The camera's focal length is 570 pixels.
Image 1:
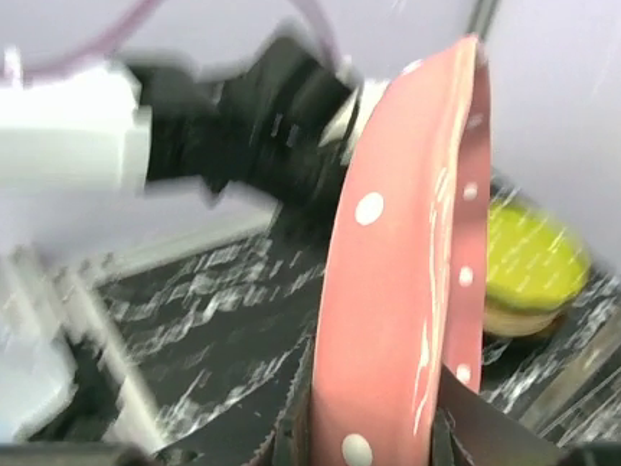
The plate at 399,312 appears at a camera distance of 4 inches.
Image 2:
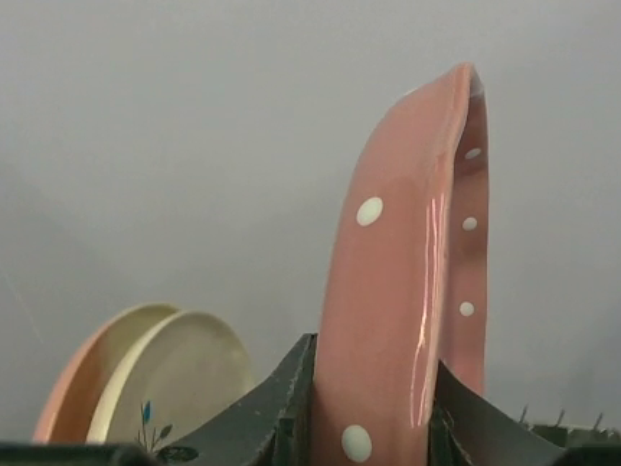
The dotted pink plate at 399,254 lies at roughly 4 inches from the camera.
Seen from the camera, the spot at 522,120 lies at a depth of 19 inches.
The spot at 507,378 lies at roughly 25 inches from the camera.
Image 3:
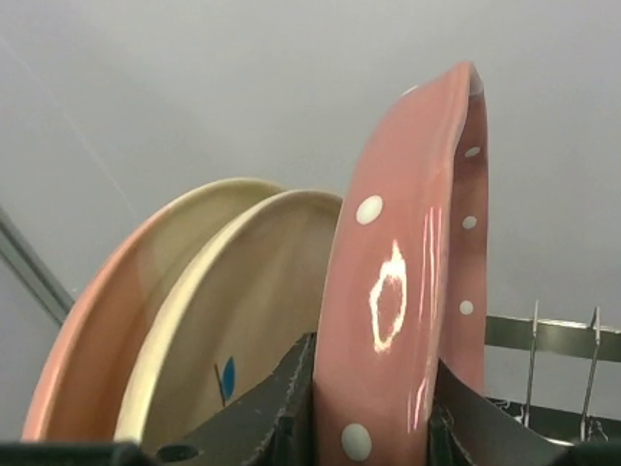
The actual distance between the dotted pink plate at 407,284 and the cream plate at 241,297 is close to 3 inches.
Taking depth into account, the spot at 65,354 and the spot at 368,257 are 3 inches apart.
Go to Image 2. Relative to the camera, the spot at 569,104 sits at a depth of 18 inches.
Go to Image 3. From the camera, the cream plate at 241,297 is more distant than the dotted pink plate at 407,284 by 3 inches.
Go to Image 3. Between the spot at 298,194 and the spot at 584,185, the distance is 12 inches.
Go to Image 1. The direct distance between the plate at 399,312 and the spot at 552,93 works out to 35 inches.
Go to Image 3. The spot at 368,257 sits 4 inches from the camera.
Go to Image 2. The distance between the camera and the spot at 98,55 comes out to 22 inches.
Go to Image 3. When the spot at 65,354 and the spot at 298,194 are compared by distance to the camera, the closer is the spot at 65,354.
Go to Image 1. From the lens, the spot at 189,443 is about 3 inches away.
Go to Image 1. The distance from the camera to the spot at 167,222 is 34 inches.
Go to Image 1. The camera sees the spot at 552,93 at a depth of 34 inches.
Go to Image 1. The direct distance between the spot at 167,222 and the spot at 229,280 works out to 6 inches.
